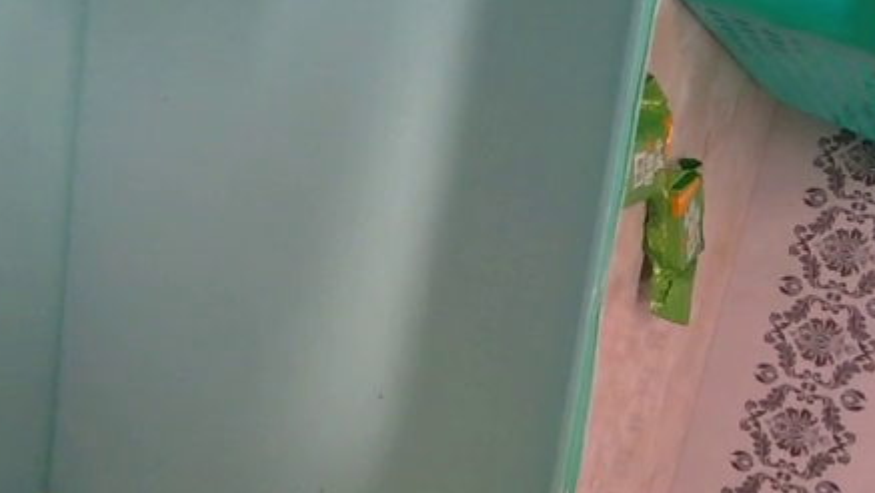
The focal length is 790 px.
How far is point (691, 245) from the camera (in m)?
0.390
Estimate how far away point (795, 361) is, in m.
0.508
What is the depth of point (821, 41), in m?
0.303
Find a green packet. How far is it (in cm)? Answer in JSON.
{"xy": [653, 133], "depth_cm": 31.7}
